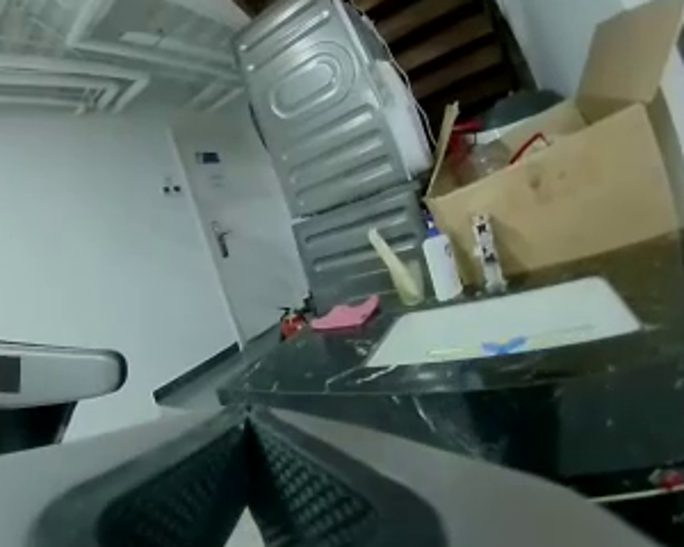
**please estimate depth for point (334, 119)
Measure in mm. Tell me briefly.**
Around 1141 mm.

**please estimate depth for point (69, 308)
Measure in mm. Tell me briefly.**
Around 1617 mm.

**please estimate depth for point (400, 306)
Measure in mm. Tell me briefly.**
Around 894 mm.

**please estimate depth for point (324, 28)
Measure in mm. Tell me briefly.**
Around 1049 mm.

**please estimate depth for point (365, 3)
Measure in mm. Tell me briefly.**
Around 1708 mm.

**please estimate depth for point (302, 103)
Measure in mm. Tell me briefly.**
Around 1164 mm.

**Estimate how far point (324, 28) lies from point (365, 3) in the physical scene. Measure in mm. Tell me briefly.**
Just about 993 mm.

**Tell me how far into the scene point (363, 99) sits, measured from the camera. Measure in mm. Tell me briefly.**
Approximately 1090 mm.

